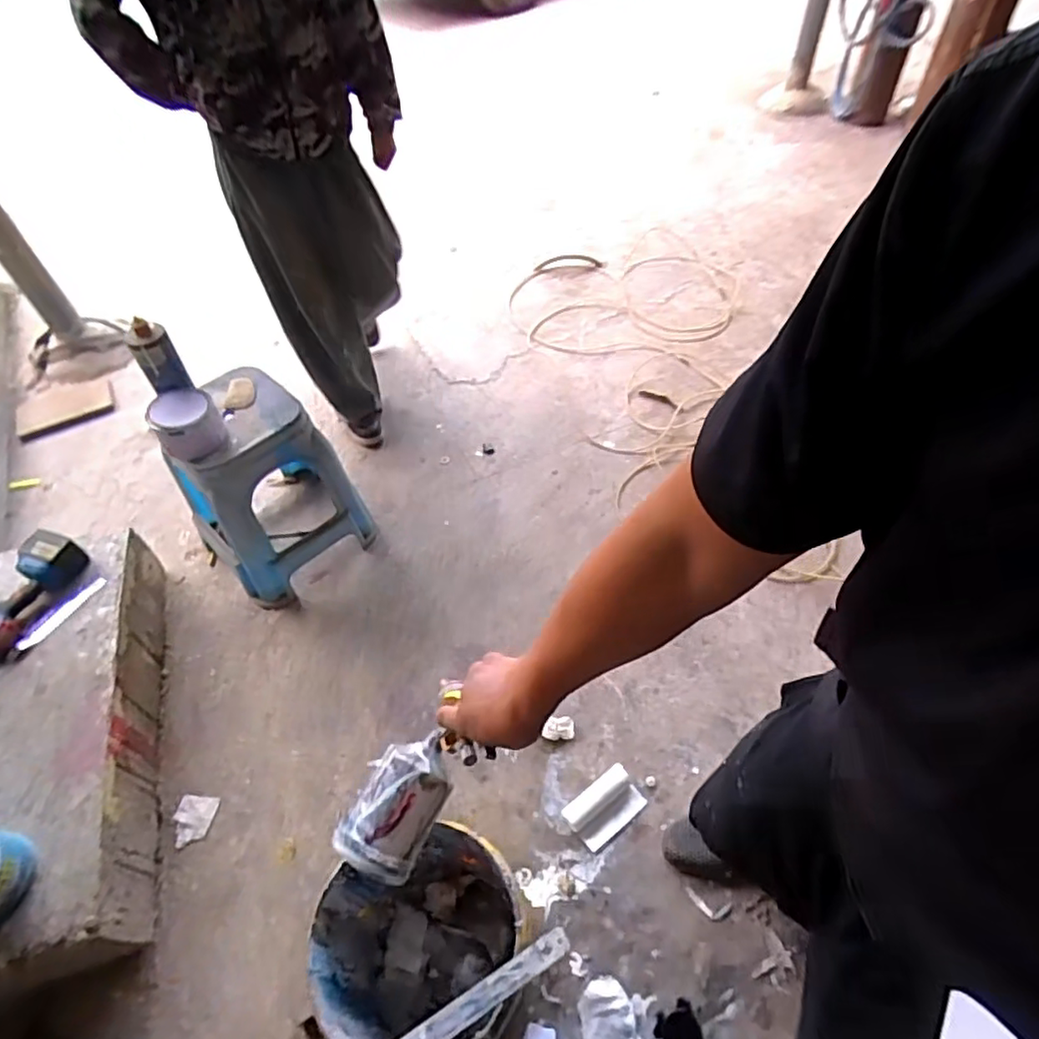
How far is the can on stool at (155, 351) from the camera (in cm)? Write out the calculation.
Opposite edges: (134, 317), (177, 390)
Actual size across the line of sight ≈ 18.8 cm
Size in the image = √((177 − 134)² + (390 − 317)²) = 85 px
Focal length ≈ 630 px
Depth = focal length × actual size / size in the image = 630 × 18.8 / 85 = 139.3 cm
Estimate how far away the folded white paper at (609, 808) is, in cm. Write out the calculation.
Opposite edges: (575, 835), (634, 784)
Actual size across the line of sight ≈ 16.1 cm
Size in the image = √((634 − 575)² + (835 − 784)²) = 78 px
Depth = focal length × actual size / size in the image = 630 × 16.1 / 78 = 130.0 cm
